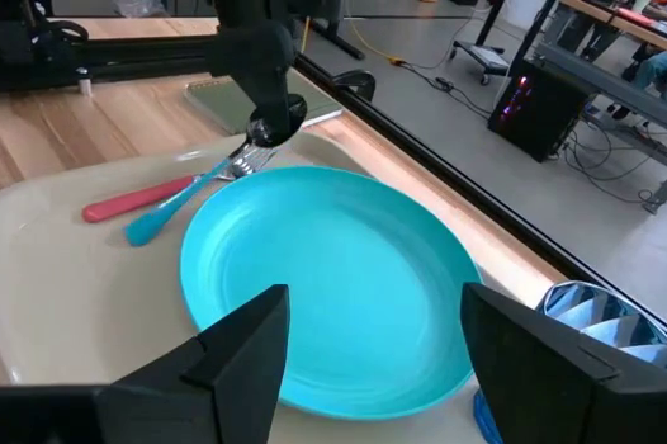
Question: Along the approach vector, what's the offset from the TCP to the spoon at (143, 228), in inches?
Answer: About 8.7 in.

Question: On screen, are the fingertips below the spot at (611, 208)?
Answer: Yes.

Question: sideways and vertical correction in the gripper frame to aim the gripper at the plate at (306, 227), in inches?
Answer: Left: 1.7 in; down: 3.1 in.

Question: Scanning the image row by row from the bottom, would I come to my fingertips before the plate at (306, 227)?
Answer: Yes.

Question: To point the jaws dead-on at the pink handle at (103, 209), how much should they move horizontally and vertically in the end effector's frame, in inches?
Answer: Left: 8.3 in; down: 1.9 in.

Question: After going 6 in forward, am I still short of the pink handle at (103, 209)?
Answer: Yes.

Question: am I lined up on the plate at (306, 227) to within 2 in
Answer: No.

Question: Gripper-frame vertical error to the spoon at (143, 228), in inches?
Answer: Down: 2.5 in.

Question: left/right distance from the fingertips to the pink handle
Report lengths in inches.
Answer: Left: 8.3 in.

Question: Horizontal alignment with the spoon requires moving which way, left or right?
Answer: Left.

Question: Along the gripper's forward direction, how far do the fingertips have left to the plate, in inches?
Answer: About 10.6 in.

